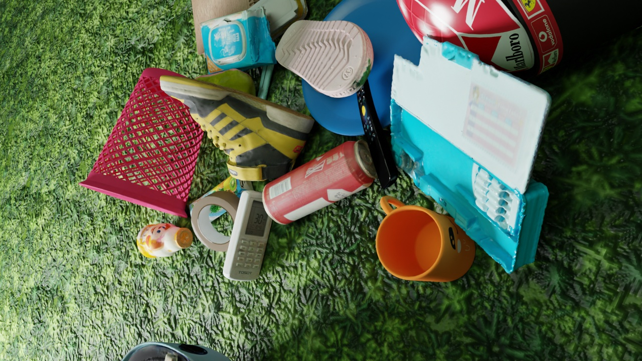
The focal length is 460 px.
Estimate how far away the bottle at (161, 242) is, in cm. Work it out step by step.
Edges: (136, 241), (193, 237)
Real span across the view: about 10.2 cm
Span in the image = sqrt((193 - 136)^2 + (241 - 237)^2) = 57 px
Distance from the camera = focal length * real span / span in the image = 460 * 10.2 / 57 = 82.3 cm
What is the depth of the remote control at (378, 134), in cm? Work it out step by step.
Edges: (361, 87), (391, 185)
Real span across the view: about 13.1 cm
Span in the image = sqrt((391 - 361)^2 + (185 - 87)^2) = 102 px
Distance from the camera = focal length * real span / span in the image = 460 * 13.1 / 102 = 59.1 cm
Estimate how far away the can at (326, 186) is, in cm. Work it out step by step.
Edges: (264, 208), (371, 157)
Real span across the view: about 16.4 cm
Span in the image = sqrt((371 - 264)^2 + (208 - 157)^2) = 119 px
Distance from the camera = focal length * real span / span in the image = 460 * 16.4 / 119 = 63.4 cm
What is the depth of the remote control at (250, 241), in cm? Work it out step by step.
Edges: (259, 192), (238, 280)
Real span across the view: about 13.9 cm
Span in the image = sqrt((259 - 238)^2 + (280 - 192)^2) = 90 px
Distance from the camera = focal length * real span / span in the image = 460 * 13.9 / 90 = 71.0 cm
